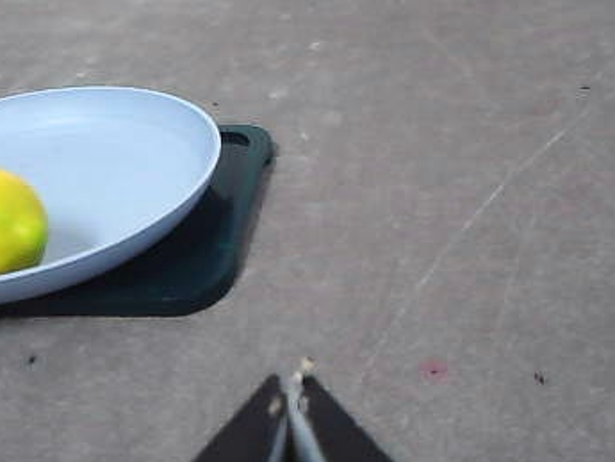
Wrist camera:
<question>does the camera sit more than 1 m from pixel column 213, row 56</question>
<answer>No.</answer>
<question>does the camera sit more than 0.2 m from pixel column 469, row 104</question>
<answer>Yes.</answer>
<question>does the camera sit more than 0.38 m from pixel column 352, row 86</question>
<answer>Yes.</answer>
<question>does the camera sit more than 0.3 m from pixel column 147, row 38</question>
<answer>Yes.</answer>
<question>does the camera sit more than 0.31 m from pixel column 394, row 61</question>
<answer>Yes.</answer>
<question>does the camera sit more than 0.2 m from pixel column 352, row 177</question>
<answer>Yes.</answer>
